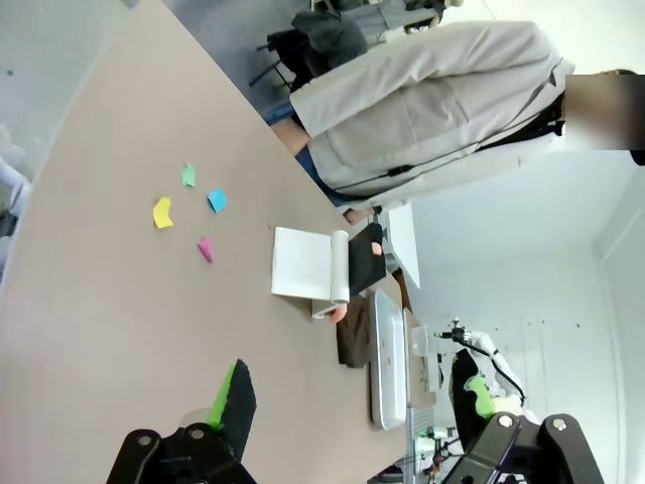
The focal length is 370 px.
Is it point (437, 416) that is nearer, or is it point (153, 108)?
point (153, 108)

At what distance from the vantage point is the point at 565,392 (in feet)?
9.341

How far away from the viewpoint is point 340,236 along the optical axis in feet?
1.777

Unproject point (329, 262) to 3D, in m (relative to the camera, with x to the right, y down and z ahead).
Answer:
(0.010, 0.022, 0.531)

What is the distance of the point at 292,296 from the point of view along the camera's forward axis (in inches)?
21.54

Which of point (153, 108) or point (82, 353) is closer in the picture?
point (82, 353)

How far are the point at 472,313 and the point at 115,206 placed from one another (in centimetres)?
389.8

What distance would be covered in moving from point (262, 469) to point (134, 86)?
458 millimetres

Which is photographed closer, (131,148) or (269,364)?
(131,148)

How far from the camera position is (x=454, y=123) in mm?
737

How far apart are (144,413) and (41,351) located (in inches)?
4.30

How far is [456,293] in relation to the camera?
383.7cm

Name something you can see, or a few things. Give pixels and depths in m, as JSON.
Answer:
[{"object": "table", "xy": [102, 303], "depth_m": 0.251}, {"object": "roller", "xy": [337, 266], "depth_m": 0.523}, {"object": "scraps", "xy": [217, 201], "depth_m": 0.414}]

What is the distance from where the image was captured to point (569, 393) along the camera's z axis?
2.820 metres

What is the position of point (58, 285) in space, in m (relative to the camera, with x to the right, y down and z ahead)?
(-0.192, 0.028, 0.217)

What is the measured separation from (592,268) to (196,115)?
4137 mm

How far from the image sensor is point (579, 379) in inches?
111.14

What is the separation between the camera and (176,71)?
36.7cm
